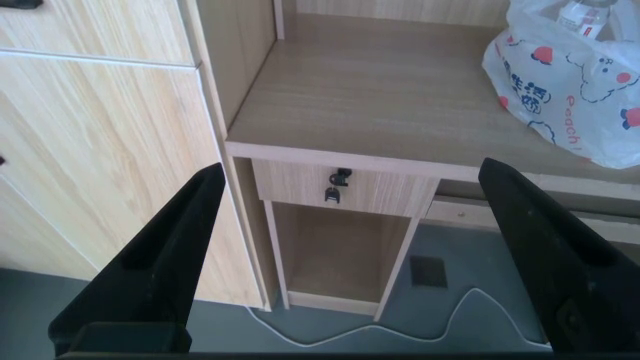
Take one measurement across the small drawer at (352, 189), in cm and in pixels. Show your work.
Physical span ≈ 26.3 cm
Edge pixels: (256, 180), (430, 198)
Span in pixels = sqrt((430 - 256)^2 + (198 - 180)^2) = 175 px
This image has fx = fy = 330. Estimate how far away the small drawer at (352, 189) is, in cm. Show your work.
Distance = focal length * physical span / span in pixels = 330 * 26.3 / 175 = 49.6 cm
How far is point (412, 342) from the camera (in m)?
0.88
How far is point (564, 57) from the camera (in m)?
0.38
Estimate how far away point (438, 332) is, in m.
0.89
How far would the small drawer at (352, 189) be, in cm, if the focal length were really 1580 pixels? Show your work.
Distance = focal length * physical span / span in pixels = 1580 * 26.3 / 175 = 237.5 cm
